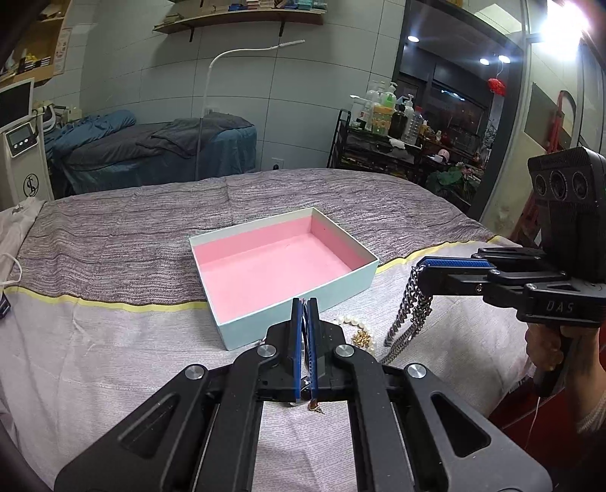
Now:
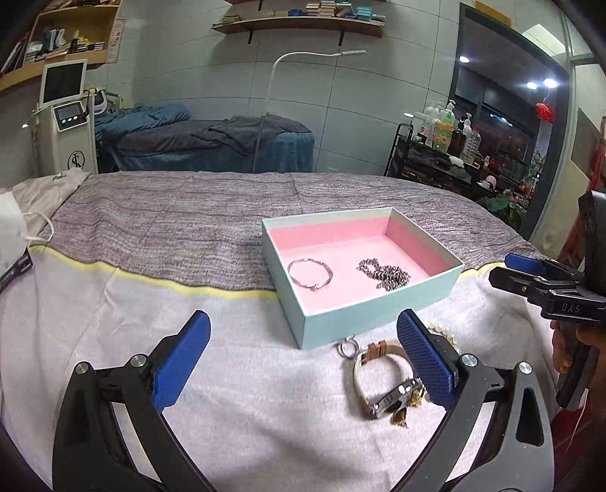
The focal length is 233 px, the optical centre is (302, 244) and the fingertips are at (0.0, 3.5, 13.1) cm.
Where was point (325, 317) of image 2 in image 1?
[238, 323]
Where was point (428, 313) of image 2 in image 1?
[346, 308]
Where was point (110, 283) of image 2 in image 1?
[76, 312]
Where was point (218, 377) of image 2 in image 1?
[165, 379]
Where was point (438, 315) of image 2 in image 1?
[356, 309]
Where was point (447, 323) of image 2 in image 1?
[365, 316]
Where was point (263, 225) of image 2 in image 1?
[191, 243]
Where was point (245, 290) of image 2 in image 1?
[182, 302]
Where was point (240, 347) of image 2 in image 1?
[179, 354]
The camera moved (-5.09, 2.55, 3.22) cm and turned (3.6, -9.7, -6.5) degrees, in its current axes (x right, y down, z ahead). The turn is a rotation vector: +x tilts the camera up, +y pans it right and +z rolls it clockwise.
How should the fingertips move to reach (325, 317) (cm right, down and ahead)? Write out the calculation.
Same point in image 1: (238, 323)
Lens distortion: too large to triangulate
Depth ≈ 16.4 cm
Right of the camera ≈ 1.7 cm
Down from the camera ≈ 5.3 cm
Offset = (right, down, depth) - fingertips = (1.7, 5.3, 16.4) - (0.0, 3.5, 13.1) = (1.7, 1.8, 3.3) cm
Between the fingers? no
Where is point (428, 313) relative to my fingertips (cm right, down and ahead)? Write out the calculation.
Same point in image 1: (346, 308)
Lens distortion: too large to triangulate
Depth ≈ 21.9 cm
Right of the camera ≈ 13.7 cm
Down from the camera ≈ 7.6 cm
Offset = (right, down, depth) - fingertips = (13.7, 7.6, 21.9) - (0.0, 3.5, 13.1) = (13.7, 4.1, 8.8) cm
Between the fingers? no
